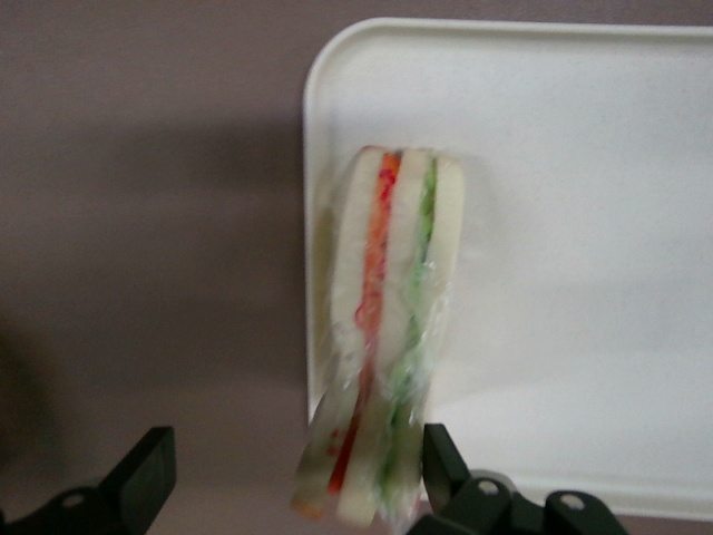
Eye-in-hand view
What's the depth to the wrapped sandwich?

The wrapped sandwich sits about 14.3 cm away.

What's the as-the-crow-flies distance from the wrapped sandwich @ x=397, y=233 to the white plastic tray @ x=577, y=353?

Best guess: 15.9 cm.

